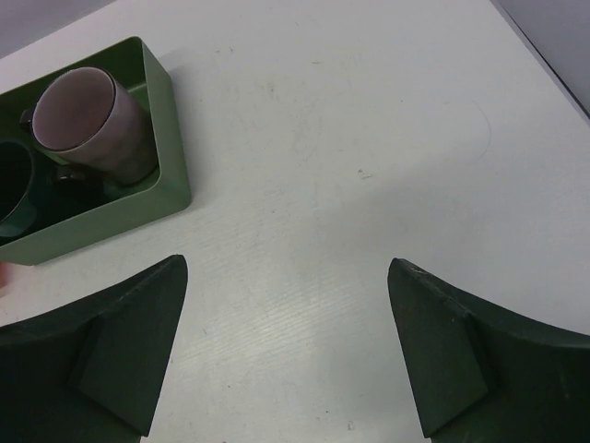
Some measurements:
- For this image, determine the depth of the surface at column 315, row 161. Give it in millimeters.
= 341
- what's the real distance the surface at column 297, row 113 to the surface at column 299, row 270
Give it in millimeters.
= 158
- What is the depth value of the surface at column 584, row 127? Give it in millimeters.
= 294
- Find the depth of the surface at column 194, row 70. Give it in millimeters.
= 414
